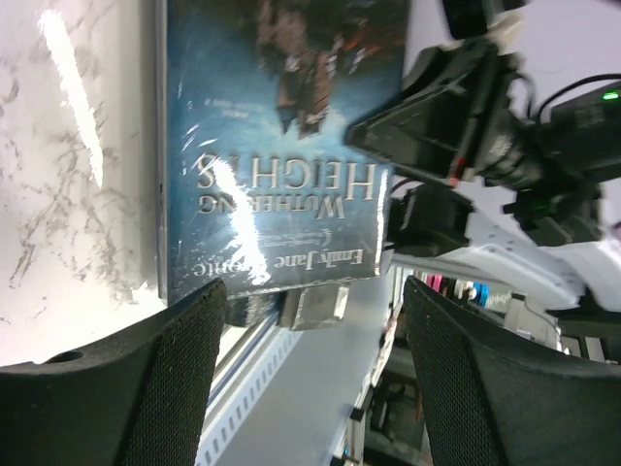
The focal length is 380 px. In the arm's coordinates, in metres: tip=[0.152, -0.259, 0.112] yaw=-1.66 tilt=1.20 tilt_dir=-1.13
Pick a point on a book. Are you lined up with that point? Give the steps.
Book: at (273, 206)
Going straight down, the gripper lands at: (112, 238)
Gap right in the picture: about 0.065 m
Gap up in the picture: about 0.005 m
Picture right, in the arm's axes = (cos(yaw), sin(yaw)) = (cos(-1.66), sin(-1.66)) = (-0.089, -0.996)
Picture up, in the arm's axes = (-sin(yaw), cos(yaw)) = (0.996, -0.089)
Move = gap right * picture right + gap up * picture up = 0.065 * (-0.089, -0.996) + 0.005 * (0.996, -0.089) = (-0.001, -0.065) m
New position = tip + move = (0.152, -0.259) + (-0.001, -0.065) = (0.151, -0.324) m
Length of the move = sqrt((-0.001)^2 + (-0.065)^2) = 0.065 m
Lined up (within 0.02 m)? 0.065 >= 0.02, so no
